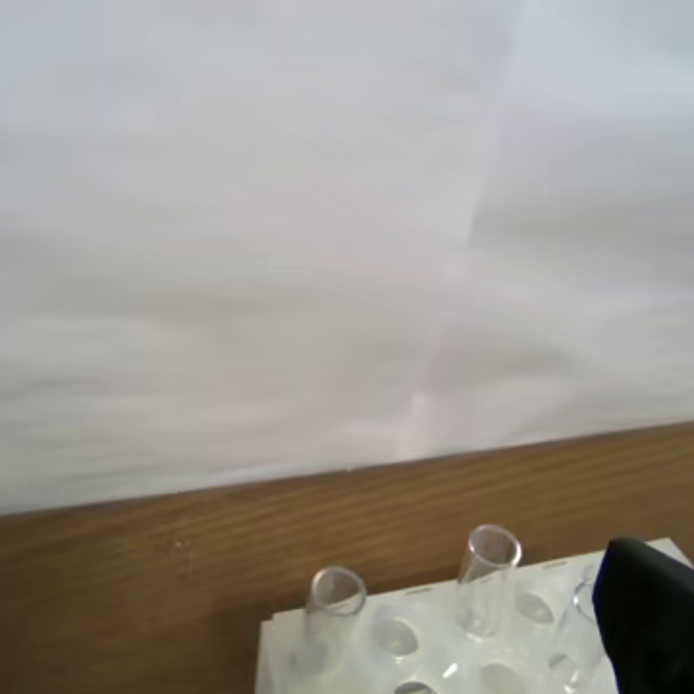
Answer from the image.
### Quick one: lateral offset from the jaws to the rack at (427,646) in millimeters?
Right by 42 millimeters.

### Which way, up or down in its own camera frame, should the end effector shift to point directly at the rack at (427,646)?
Down.

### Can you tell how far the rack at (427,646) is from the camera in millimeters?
210 millimeters.

